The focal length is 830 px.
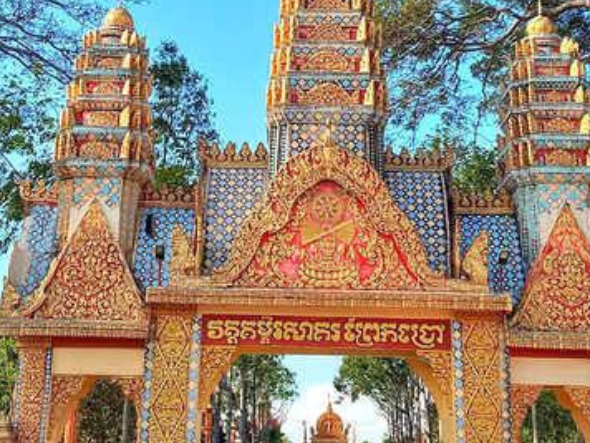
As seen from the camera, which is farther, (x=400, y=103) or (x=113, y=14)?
(x=400, y=103)

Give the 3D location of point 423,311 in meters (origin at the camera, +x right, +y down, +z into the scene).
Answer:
(1.84, 1.27, 12.13)

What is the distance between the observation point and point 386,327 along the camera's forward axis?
12335mm

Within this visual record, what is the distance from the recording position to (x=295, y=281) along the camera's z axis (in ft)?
40.3

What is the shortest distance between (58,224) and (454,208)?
6.54m

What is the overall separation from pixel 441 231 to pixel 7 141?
504 inches

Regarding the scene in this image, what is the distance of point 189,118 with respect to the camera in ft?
79.4

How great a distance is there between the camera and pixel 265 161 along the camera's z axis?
1424 cm

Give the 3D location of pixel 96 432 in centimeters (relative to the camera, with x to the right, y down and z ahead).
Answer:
(-593, 626, 2508)

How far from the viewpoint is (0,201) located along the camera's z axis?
830 inches

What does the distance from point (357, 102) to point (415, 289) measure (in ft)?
13.0

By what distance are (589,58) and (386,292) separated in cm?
1012

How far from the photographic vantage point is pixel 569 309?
12679 mm

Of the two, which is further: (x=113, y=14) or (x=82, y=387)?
(x=113, y=14)

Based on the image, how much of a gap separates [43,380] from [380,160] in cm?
649

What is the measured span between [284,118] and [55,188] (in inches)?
161

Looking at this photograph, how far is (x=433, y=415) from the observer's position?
35.5 m

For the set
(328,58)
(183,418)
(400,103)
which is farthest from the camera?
(400,103)

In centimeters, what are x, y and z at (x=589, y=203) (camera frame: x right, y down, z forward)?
(471, -31, 1351)

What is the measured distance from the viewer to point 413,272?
1226cm

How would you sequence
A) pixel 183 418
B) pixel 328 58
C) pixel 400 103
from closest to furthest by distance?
pixel 183 418, pixel 328 58, pixel 400 103

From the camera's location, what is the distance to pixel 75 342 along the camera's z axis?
12.5m

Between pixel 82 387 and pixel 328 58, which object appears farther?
pixel 328 58
